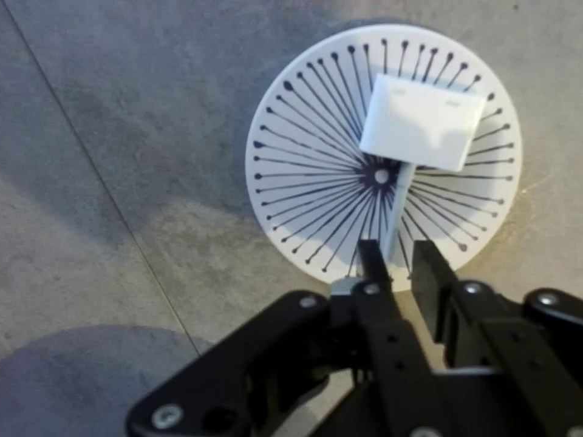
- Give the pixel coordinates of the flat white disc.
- (x=312, y=182)
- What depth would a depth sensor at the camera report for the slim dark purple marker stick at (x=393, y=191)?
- not in view
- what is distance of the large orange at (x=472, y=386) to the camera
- not in this picture
